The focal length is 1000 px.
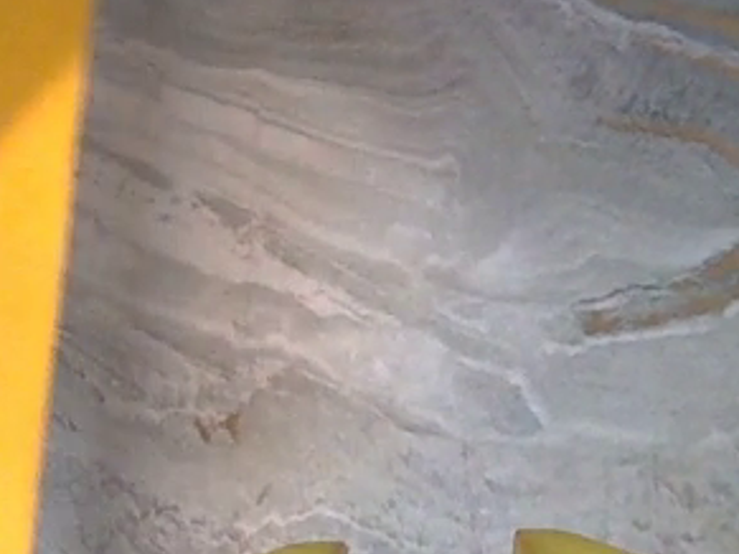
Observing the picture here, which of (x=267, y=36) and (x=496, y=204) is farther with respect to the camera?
(x=267, y=36)

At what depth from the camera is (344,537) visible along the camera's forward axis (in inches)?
5.50

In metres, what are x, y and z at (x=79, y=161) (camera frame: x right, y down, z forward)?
(-0.052, -0.021, 0.180)

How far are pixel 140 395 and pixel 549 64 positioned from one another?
9.6 cm

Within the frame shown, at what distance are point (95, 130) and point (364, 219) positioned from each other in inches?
2.65

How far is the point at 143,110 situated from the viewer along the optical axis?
165 millimetres

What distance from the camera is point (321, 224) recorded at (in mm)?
138

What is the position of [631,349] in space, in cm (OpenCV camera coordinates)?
(2.8, 0.8, 10.6)

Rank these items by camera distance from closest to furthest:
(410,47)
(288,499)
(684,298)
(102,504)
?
(684,298), (410,47), (288,499), (102,504)

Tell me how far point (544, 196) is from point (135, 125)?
8.2cm

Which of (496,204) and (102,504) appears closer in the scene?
(496,204)

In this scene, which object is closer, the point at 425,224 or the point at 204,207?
the point at 425,224

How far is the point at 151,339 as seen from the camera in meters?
0.169

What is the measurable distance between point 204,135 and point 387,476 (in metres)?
0.060

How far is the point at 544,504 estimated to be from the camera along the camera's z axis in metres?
0.116

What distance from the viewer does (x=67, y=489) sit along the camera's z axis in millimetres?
191

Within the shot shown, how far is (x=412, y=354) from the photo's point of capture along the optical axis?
128 mm

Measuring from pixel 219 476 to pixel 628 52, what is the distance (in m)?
0.093

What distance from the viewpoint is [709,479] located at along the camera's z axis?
101 mm

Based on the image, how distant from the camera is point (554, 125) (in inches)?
4.34

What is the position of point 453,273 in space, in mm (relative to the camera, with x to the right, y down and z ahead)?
(10, -1, 122)

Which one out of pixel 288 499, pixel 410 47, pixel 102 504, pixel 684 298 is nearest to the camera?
pixel 684 298
